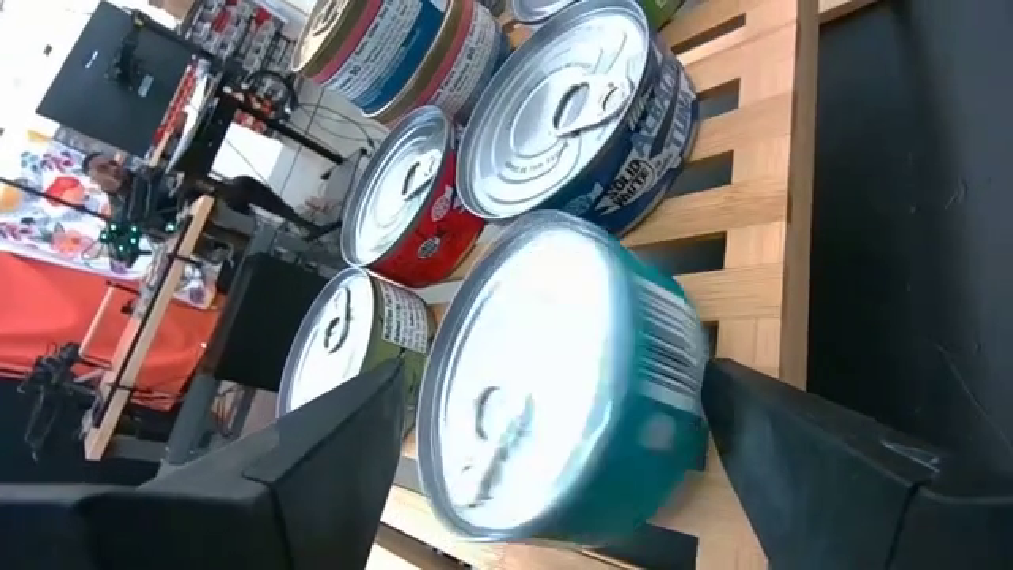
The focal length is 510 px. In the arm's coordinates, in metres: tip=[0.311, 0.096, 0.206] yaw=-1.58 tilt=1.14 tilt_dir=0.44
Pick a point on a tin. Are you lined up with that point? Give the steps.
Tin: pixel (564, 433)
Where the gripper would land if lowered vertically: (570, 385)
Gap right in the image: about -0.003 m
Gap up in the image: about -0.010 m
Image right, in the arm's axes = (cos(yaw), sin(yaw)) = (cos(-1.58), sin(-1.58)) = (-0.009, -1.000)
Image up, in the arm's axes = (-sin(yaw), cos(yaw)) = (1.000, -0.009)
Move = gap right * image right + gap up * image up = -0.003 * (-0.009, -1.000) + (-0.010) * (1.000, -0.009) = (-0.010, 0.003) m
Goal = tip + move = (0.311, 0.096) + (-0.010, 0.003) = (0.301, 0.099) m
Distance to move = sqrt((-0.010)^2 + 0.003^2) = 0.010 m
Lined up (within 0.02 m)? 0.010 < 0.02, so yes
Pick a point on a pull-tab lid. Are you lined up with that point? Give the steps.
Pull-tab lid: pixel (388, 197)
Where the gripper would land if lowered vertically: (570, 385)
Gap right in the image: about -0.105 m
Gap up in the image: about 0.135 m
Image right, in the arm's axes = (cos(yaw), sin(yaw)) = (cos(-1.58), sin(-1.58)) = (-0.009, -1.000)
Image up, in the arm's axes = (-sin(yaw), cos(yaw)) = (1.000, -0.009)
Move = gap right * image right + gap up * image up = -0.105 * (-0.009, -1.000) + 0.135 * (1.000, -0.009) = (0.136, 0.104) m
Goal = tip + move = (0.311, 0.096) + (0.136, 0.104) = (0.447, 0.200) m
Distance to move = sqrt(0.136^2 + 0.104^2) = 0.171 m
Lined up (within 0.02 m)? 0.171 >= 0.02, so no
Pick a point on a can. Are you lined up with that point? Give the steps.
Can: pixel (581, 127)
Where the gripper would land if lowered vertically: (570, 385)
Gap right in the image: about 0.009 m
Gap up in the image: about 0.082 m
Image right, in the arm's axes = (cos(yaw), sin(yaw)) = (cos(-1.58), sin(-1.58)) = (-0.009, -1.000)
Image up, in the arm's axes = (-sin(yaw), cos(yaw)) = (1.000, -0.009)
Move = gap right * image right + gap up * image up = 0.009 * (-0.009, -1.000) + 0.082 * (1.000, -0.009) = (0.082, -0.010) m
Goal = tip + move = (0.311, 0.096) + (0.082, -0.010) = (0.393, 0.086) m
Distance to move = sqrt(0.082^2 + (-0.010)^2) = 0.083 m
Lined up (within 0.02 m)? 0.083 >= 0.02, so no
